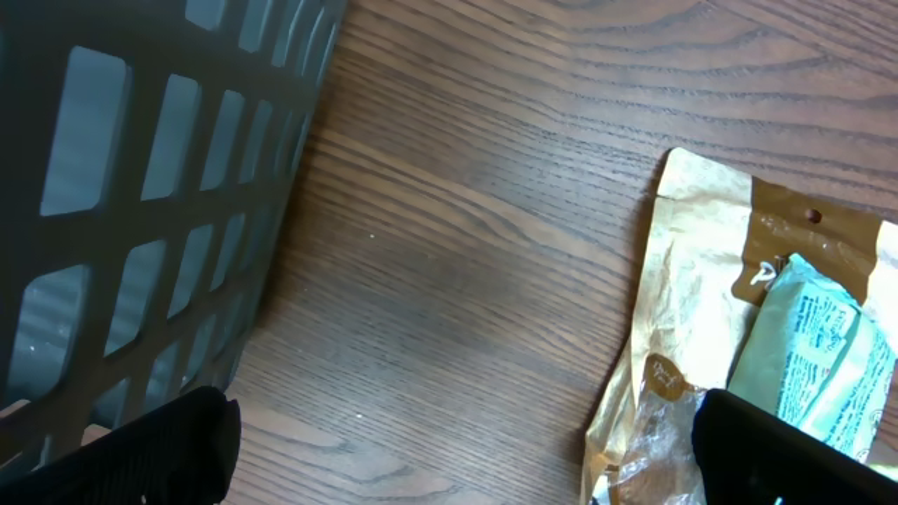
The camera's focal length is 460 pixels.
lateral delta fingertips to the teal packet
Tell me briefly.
Close to 0.157 m to the right.
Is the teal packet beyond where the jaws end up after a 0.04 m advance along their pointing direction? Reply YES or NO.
YES.
